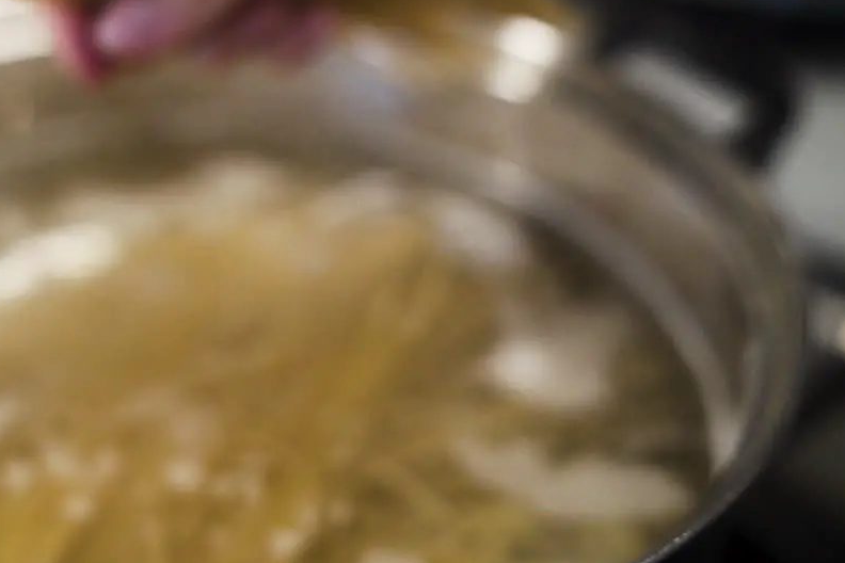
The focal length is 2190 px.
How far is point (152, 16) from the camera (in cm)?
67.6
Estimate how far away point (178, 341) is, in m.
0.74
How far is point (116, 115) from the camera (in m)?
0.87
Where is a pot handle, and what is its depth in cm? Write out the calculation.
Pixel: (706, 81)
Edges: (596, 30), (791, 123)
Apparent span = sqrt((791 - 596)**2 + (123 - 30)**2) = 216 px
Real span ~ 7.8 cm
Depth = focal length * real span / apparent span = 2190 * 7.8 / 216 = 79.1 cm
